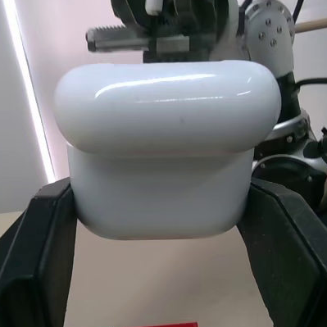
the case seen at [165, 146] range from camera (centimetres): 7.3
farther one between the spot at pixel [323, 190] and the spot at pixel [235, 205]: spot at pixel [323, 190]
the spot at pixel [245, 133] camera depth (centimetres): 7.4
distance camera to the spot at pixel [267, 72] (centimetres): 7.6
the case seen at [165, 146]–the spot at pixel [235, 205] distance (centimetres): 2.9
3D dist the spot at pixel [323, 190] to the spot at pixel [245, 133] (centimetres): 28.5
